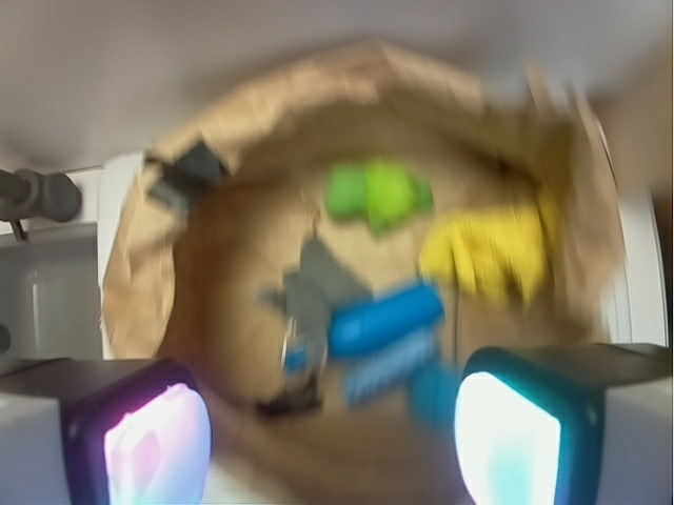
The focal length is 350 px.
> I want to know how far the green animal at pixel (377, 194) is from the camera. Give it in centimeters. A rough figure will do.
23cm
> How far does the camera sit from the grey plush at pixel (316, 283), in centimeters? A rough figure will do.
22cm
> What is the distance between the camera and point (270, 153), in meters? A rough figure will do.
0.25m
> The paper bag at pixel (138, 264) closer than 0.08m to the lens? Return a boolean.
false
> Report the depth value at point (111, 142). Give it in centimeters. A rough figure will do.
26cm
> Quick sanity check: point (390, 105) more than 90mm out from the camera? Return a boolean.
true
